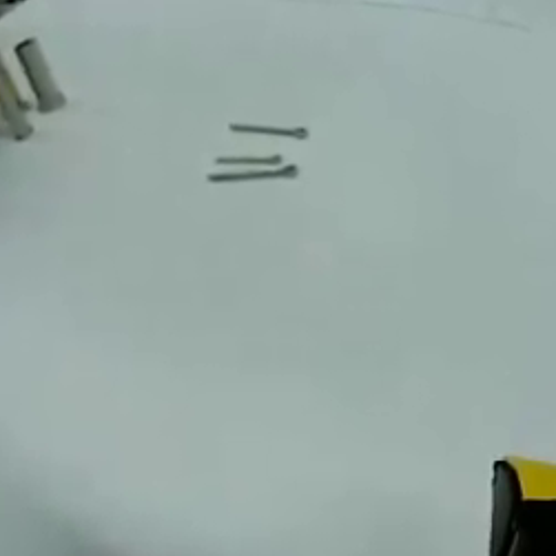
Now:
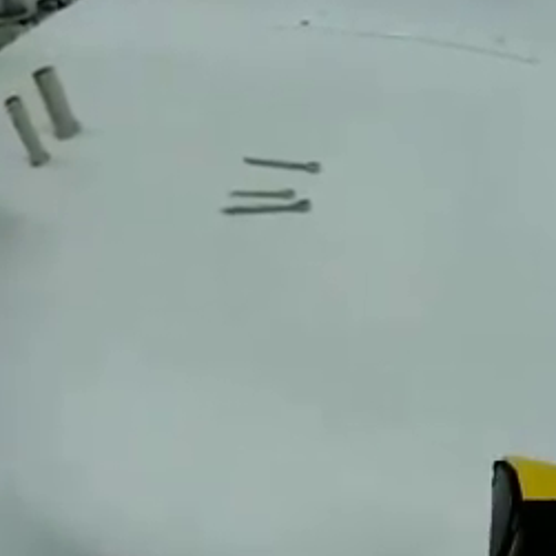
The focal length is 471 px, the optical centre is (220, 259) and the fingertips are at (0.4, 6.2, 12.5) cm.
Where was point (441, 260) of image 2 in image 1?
[434, 229]
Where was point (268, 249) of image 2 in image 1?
[254, 220]
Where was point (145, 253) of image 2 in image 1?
[129, 224]
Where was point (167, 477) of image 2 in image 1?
[160, 459]
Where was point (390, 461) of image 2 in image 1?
[382, 445]
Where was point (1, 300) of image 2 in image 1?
out of view
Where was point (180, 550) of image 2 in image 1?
[176, 537]
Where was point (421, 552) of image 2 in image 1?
[419, 540]
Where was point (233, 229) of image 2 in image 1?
[219, 198]
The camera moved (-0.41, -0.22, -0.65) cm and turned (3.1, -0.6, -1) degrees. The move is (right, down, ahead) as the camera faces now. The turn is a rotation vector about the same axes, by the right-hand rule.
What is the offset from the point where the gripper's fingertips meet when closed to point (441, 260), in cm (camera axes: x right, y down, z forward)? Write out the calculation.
Same point in image 1: (434, 229)
Lens distortion: too large to triangulate
Estimated depth ≈ 23.5 cm
Right of the camera ≈ 12.0 cm
Down from the camera ≈ 0.0 cm
From the fingertips = (right, down, depth) − fingertips = (12.0, 0.0, 23.5) − (0.4, 6.2, 12.5) = (11.6, -6.2, 11.0) cm
Would the fingertips close on that exact spot? no
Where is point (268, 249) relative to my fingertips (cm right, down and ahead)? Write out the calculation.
Same point in image 1: (254, 220)
Lens distortion: small
With the camera's turn undone = (254, 220) rotated by (-3.1, 0.6, 1) degrees = (259, 246)
Shift in x = 259 − 268 = -9 px, too small to triangulate
Estimated depth ≈ 26.1 cm
Right of the camera = (x − centre x) × depth ÷ focal length = (268 − 220) × 26.1 ÷ 471 = 2.7 cm
Down from the camera = (y − centre y) × depth ÷ focal length = (249 − 259) × 26.1 ÷ 471 = -0.6 cm
From the fingertips = (right, down, depth) − fingertips = (2.7, -0.6, 26.1) − (0.4, 6.2, 12.5) = (2.3, -6.8, 13.6) cm
Would the fingertips close on that exact spot? no
